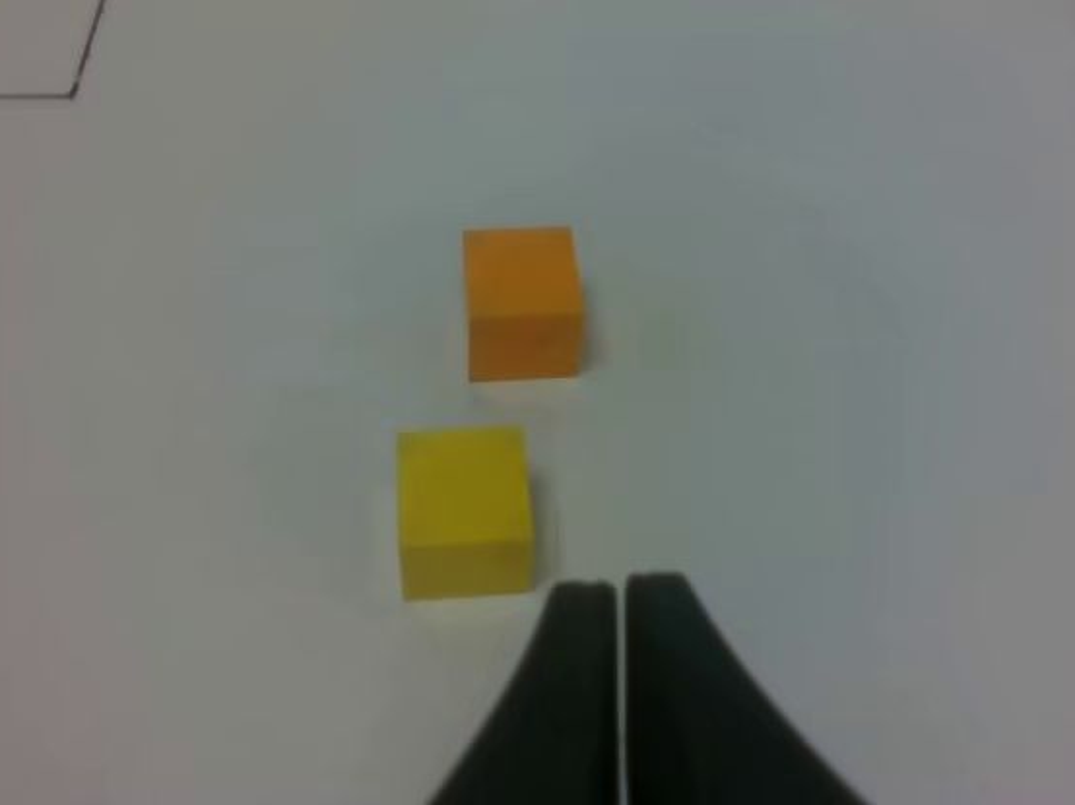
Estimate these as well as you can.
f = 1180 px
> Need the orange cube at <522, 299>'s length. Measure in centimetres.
5.7 centimetres end to end.
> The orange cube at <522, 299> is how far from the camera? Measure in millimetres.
410 millimetres.
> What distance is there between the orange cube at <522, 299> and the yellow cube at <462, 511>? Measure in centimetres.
About 8.6 centimetres, straight-line.
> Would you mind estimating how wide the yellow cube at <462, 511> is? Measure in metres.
My estimate is 0.040 metres.
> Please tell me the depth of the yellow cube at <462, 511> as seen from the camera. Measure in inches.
14.1 inches from the camera.
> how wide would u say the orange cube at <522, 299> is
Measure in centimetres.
roughly 4.1 centimetres
